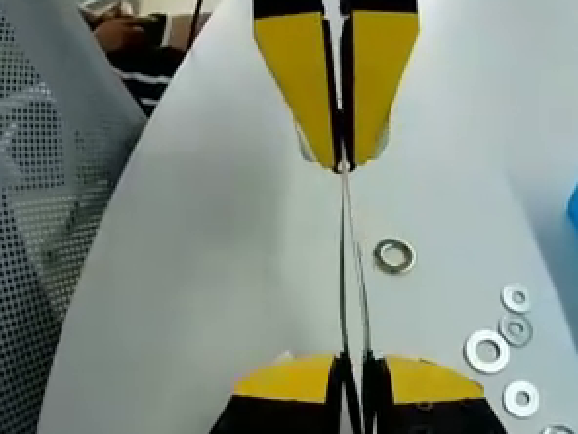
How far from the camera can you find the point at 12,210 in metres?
0.187

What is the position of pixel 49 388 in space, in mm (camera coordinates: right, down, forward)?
(-103, 73, 142)

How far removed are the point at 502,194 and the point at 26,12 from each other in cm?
29.9

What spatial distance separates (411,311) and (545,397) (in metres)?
0.069

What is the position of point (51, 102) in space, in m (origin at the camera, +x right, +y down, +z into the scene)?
(-0.148, -0.063, 0.215)

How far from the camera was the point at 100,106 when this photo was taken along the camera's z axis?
24.1 centimetres

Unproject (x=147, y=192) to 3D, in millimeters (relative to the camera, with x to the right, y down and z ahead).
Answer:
(-78, -12, 218)

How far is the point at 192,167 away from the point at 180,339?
0.344ft

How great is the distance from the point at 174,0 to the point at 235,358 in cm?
286.0

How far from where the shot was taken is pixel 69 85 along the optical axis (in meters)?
0.222

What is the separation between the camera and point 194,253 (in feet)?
0.624

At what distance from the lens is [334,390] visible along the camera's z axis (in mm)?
97

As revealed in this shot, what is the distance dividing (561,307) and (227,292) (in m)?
0.151

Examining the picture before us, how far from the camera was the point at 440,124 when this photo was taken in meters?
0.254

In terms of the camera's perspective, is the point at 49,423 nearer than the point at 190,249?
Yes

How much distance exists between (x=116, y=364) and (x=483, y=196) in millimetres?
200

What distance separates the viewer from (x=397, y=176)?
220 millimetres

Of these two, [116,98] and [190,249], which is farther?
[116,98]

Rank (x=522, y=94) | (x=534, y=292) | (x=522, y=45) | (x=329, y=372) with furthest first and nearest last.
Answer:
1. (x=522, y=45)
2. (x=522, y=94)
3. (x=534, y=292)
4. (x=329, y=372)

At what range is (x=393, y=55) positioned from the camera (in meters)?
0.111

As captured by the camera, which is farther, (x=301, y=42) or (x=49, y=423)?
(x=49, y=423)

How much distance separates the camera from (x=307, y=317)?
0.547 ft

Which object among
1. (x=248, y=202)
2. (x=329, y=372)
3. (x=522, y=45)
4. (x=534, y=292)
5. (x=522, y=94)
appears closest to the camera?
(x=329, y=372)
